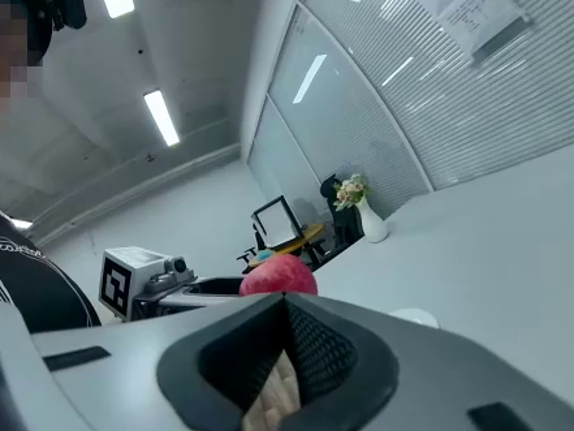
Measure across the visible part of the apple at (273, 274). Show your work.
True span ≈ 6.2 cm
Endpoints: (245, 275), (311, 274)
Apparent span = √((311 − 245)² + (275 − 274)²) = 66 px
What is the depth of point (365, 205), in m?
0.843
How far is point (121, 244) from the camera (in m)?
3.384
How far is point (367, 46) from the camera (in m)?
0.967
